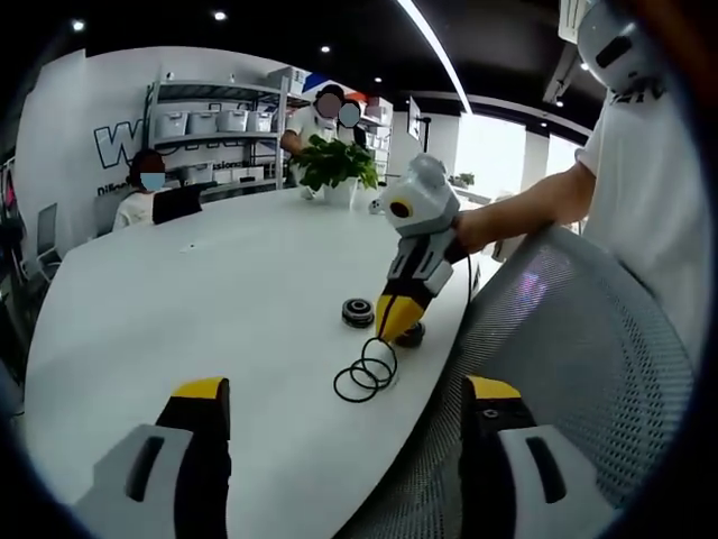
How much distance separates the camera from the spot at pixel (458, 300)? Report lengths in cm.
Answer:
Around 37.1 cm.
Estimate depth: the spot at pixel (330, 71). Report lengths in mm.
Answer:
Around 3004 mm.
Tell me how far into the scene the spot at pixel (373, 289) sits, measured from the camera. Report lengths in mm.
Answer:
Around 385 mm.
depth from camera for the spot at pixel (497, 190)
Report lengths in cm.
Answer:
Around 449.8 cm.
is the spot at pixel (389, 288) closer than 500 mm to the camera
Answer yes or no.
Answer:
Yes.
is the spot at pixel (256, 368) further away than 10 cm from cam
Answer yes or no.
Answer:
Yes.
